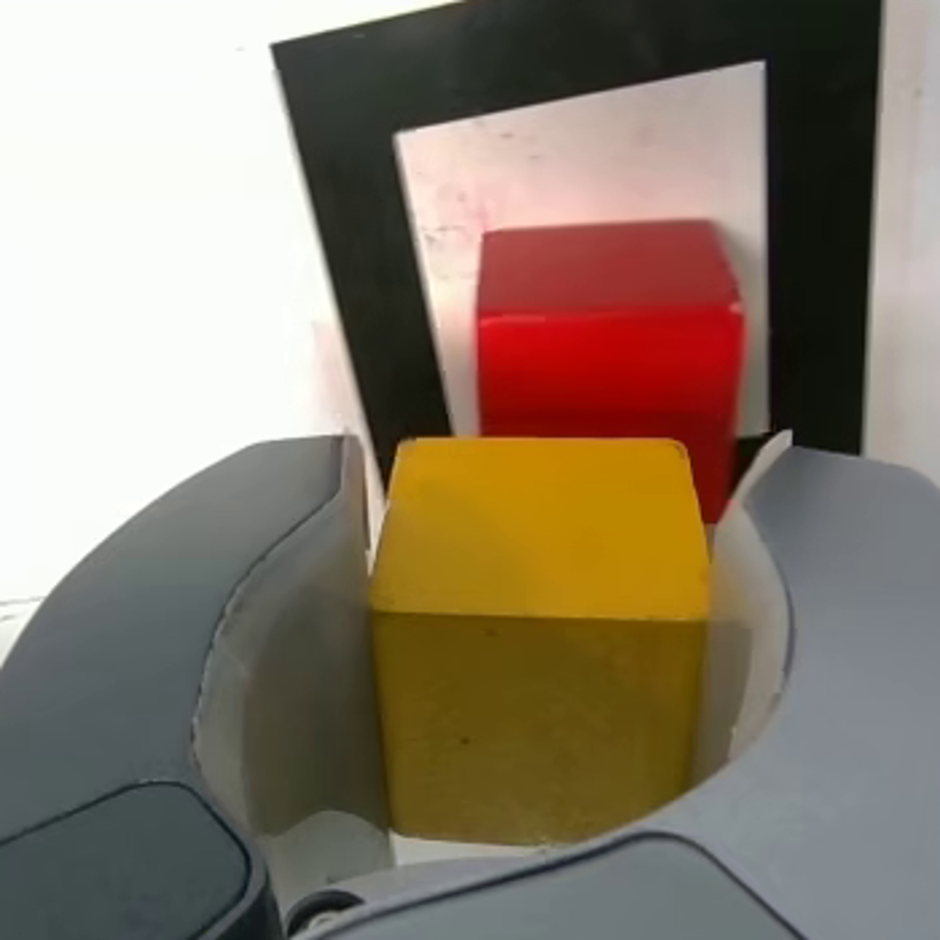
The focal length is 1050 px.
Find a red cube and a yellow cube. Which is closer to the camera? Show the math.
Red cube: at (611, 363), depth: about 16.0 cm
Yellow cube: at (541, 640), depth: about 11.7 cm
Comparison: 11.7 < 16.0
Closer: yellow cube
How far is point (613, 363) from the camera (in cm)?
16.0
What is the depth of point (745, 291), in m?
0.19
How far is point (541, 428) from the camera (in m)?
0.17
